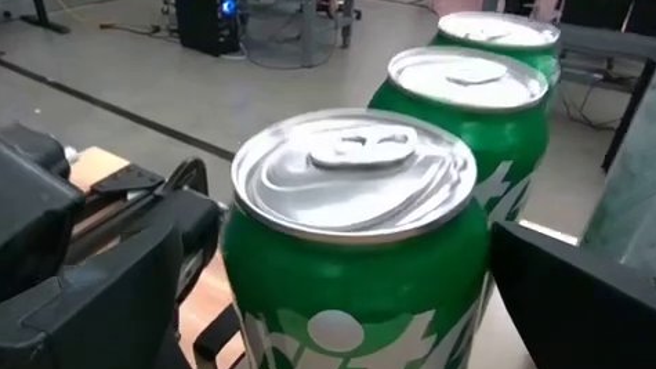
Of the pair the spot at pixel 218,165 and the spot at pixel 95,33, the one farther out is the spot at pixel 95,33.
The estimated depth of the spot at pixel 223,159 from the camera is 211cm.
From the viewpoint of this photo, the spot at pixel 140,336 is 8cm away.
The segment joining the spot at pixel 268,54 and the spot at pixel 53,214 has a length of 330cm.
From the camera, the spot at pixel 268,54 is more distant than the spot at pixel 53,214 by 314cm.
